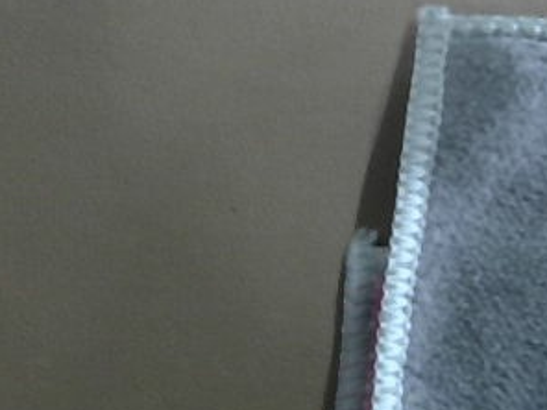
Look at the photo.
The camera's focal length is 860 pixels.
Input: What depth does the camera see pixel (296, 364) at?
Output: It's about 161 mm away.
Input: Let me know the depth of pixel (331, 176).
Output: Maybe 165 mm.
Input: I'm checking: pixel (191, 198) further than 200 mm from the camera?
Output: no
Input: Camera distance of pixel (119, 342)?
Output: Somewhere near 163 mm.
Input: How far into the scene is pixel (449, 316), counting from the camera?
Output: Roughly 158 mm from the viewpoint.
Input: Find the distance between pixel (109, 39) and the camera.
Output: Close to 168 mm.
